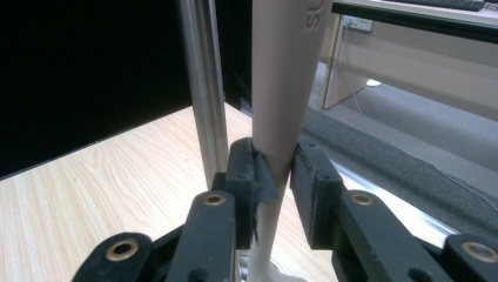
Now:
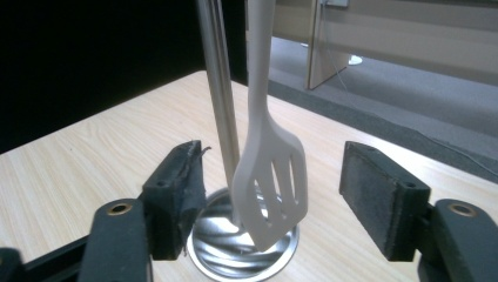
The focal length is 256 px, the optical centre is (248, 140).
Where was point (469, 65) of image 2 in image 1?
[494, 104]
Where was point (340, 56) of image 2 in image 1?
[358, 78]
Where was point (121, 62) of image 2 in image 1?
[136, 82]
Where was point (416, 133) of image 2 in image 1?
[430, 167]
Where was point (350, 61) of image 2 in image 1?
[368, 82]
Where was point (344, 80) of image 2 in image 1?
[360, 102]
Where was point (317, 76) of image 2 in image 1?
[333, 96]
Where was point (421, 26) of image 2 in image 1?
[446, 59]
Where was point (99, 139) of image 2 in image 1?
[103, 170]
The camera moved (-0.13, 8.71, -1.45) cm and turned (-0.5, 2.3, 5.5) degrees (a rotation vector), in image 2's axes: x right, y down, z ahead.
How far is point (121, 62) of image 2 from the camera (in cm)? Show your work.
Match in image 1: (136, 82)
Lens distortion: small
Corrected for the turn = (136, 82) rotated by (0.5, -2.3, -5.5) degrees = (118, 90)
Parallax in y = 90 − 62 = 28 px
Pixels from centre = 90 − 140 = -50 px
Depth = (focal length × move down − pixels from centre × move ahead) ÷ parallax = (256 × 8.71 − (-50) × (-1.45)) ÷ 28 = (2229.76 − 72.5) ÷ 28 = 2157.26 ÷ 28 = 77.0 cm
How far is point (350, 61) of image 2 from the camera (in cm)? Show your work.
Match in image 1: (368, 82)
Lens distortion: small
Corrected for the turn = (368, 82) rotated by (0.5, -2.3, -5.5) degrees = (350, 70)
Parallax in y = 70 − 61 = 9 px, too small to triangulate
Depth by eye ≈ 229.2 cm
